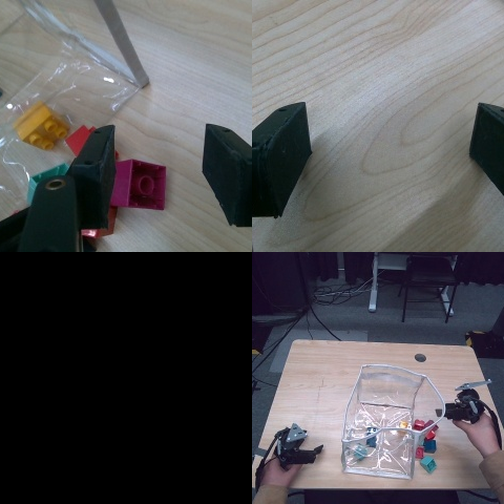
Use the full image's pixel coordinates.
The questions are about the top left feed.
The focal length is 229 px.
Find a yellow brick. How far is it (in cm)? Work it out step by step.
Position in the image: (40, 126)
Opposite edges: (26, 112), (55, 143)
Size in the image = sqrt((55 - 26)^2 + (143 - 112)^2) = 42 px
Actual size: about 3.6 cm
Depth = focal length * actual size / size in the image = 229 * 3.6 / 42 = 19.6 cm
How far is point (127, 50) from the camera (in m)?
0.175
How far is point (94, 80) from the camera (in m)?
0.224
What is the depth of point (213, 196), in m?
0.164
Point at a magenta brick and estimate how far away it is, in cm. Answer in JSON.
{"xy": [141, 184], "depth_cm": 16.0}
